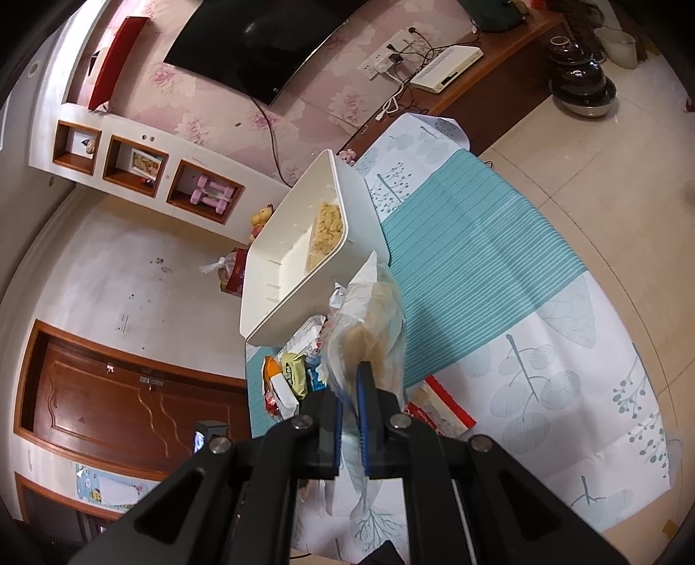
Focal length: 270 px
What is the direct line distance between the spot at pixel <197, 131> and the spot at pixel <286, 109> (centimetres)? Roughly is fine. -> about 47 cm
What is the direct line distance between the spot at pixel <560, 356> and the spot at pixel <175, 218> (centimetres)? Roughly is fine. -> about 328 cm
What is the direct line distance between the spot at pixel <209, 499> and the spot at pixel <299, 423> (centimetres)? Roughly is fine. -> about 4 cm
